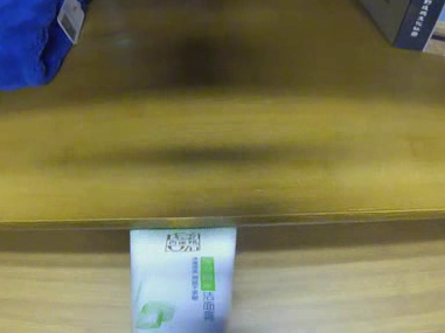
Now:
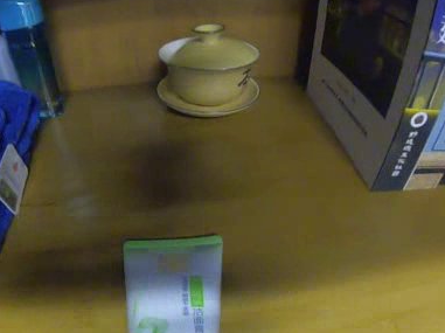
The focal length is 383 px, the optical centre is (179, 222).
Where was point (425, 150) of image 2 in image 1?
[440, 19]
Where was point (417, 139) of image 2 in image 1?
[432, 7]
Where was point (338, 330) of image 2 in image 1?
[358, 136]
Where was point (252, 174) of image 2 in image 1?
[287, 24]
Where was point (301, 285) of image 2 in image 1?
[327, 100]
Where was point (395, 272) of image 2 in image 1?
[409, 105]
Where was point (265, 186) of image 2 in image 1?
[298, 32]
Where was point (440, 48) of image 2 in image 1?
out of view
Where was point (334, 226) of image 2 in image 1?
[357, 65]
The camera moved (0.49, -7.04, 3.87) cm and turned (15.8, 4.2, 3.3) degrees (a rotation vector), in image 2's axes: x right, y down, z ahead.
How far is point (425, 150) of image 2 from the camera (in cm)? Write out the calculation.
In image 1: (440, 19)
Lens distortion: too large to triangulate
Depth: about 22.1 cm
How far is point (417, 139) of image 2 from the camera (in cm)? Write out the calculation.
In image 1: (432, 7)
Lens distortion: too large to triangulate
Depth: about 21.3 cm
